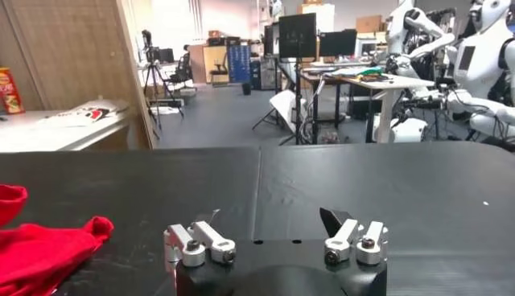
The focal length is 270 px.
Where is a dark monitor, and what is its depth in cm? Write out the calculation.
Pixel: (336, 41)
Edge pixels: (338, 32), (338, 55)
Size in pixels = 55 - 32 = 23 px
Actual size ≈ 30.0 cm
Distance = focal length × actual size / size in pixels = 270 × 30.0 / 23 = 352.2 cm
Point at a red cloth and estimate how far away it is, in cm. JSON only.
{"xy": [43, 252], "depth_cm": 30.6}
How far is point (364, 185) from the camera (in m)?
0.469
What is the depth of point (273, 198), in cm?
44.8
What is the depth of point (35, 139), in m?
0.862
